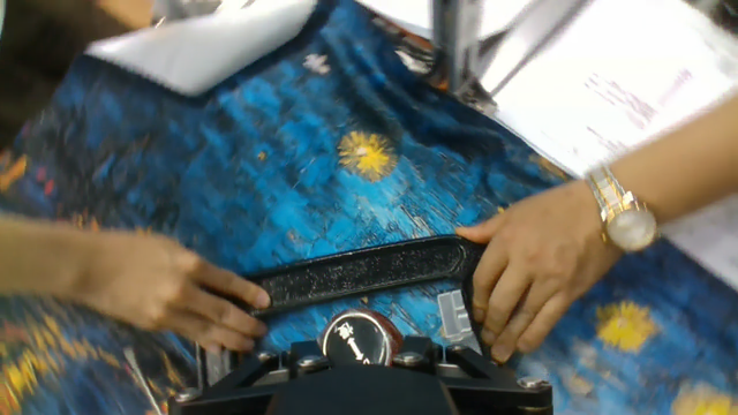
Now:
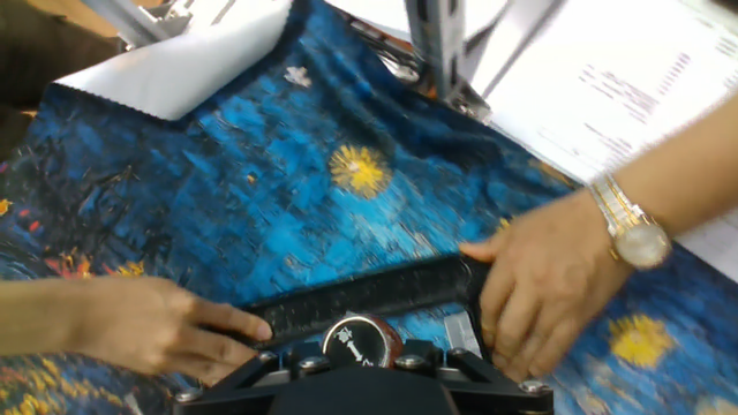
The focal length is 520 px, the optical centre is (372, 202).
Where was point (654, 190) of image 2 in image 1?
[647, 179]
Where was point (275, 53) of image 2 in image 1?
[297, 40]
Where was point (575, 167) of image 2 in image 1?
[574, 164]
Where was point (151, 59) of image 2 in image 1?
[179, 36]
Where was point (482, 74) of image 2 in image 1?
[492, 75]
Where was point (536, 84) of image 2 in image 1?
[540, 85]
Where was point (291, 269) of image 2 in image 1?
[292, 243]
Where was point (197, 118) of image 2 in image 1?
[216, 95]
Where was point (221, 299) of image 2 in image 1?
[223, 266]
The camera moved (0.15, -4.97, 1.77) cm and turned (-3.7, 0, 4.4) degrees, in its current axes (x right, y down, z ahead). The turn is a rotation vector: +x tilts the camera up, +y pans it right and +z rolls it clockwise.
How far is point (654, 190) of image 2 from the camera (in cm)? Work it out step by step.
Match in image 1: (647, 179)
Lens distortion: small
With the camera's turn undone = (647, 179) rotated by (3.7, 0, -4.4) degrees = (645, 124)
Shift in y = 124 − 190 = -66 px
Pixels from centre = 124 − 202 = -78 px
Depth = (focal length × move down − pixels from centre × move ahead) / shift = (520 × (-4.97) − (-78) × 1.77) / (-66) = (-2584.4 − (-138.06)) / (-66) = -2446.34 / (-66) = 37.1 cm
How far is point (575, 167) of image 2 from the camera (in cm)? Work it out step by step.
Match in image 1: (574, 164)
Lens distortion: small
With the camera's turn undone = (574, 164) rotated by (3.7, 0, -4.4) degrees = (571, 115)
Shift in y = 115 − 167 = -52 px
Pixels from centre = 115 − 202 = -87 px
Depth = (focal length × move down − pixels from centre × move ahead) / shift = (520 × (-4.97) − (-87) × 1.77) / (-52) = (-2584.4 − (-153.99)) / (-52) = -2430.41 / (-52) = 46.7 cm
